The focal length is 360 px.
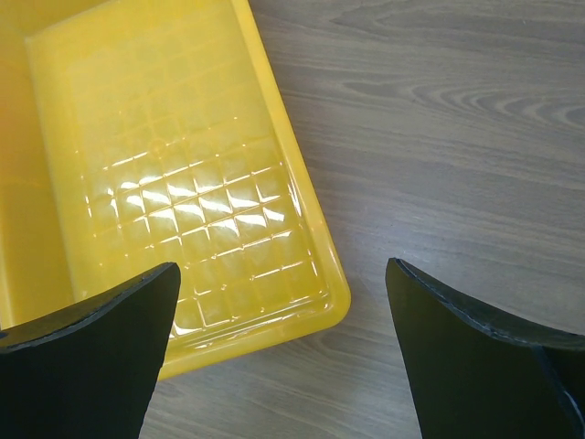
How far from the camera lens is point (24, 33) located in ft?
1.18

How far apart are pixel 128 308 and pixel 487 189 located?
271mm

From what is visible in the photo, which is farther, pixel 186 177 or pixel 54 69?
pixel 54 69

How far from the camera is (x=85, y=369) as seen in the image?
0.272 ft

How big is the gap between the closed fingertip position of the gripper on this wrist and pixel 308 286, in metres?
0.14

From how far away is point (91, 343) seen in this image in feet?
0.28

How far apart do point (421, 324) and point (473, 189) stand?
208 mm

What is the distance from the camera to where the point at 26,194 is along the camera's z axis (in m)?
0.31

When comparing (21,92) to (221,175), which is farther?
(21,92)

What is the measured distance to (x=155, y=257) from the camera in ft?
1.03

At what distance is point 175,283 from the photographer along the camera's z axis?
0.14 m

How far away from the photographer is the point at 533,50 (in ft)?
0.95

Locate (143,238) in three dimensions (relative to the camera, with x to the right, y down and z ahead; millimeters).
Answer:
(-133, 14, 318)

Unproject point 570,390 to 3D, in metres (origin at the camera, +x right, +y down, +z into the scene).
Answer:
(0.040, 0.024, 0.052)

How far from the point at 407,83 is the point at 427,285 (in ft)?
0.79

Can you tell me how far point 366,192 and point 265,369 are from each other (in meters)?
0.16

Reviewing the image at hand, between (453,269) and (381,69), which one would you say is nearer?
(453,269)

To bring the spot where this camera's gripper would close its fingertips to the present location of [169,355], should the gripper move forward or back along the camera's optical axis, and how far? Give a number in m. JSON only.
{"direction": "forward", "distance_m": 0.093}

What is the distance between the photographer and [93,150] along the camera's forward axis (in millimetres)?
340

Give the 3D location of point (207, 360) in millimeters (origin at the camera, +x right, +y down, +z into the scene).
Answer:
(-56, 89, 231)

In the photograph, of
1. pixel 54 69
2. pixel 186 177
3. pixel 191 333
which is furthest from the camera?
pixel 54 69

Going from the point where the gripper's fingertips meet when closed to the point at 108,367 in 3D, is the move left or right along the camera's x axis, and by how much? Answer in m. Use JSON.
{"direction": "left", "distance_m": 0.043}

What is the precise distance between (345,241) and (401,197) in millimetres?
58

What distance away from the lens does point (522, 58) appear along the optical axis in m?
0.29

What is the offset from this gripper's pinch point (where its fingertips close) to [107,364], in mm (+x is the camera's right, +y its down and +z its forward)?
(-43, 18, -57)

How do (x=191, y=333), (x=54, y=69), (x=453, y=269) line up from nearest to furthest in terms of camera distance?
(x=453, y=269), (x=191, y=333), (x=54, y=69)

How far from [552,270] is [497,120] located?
0.402 ft
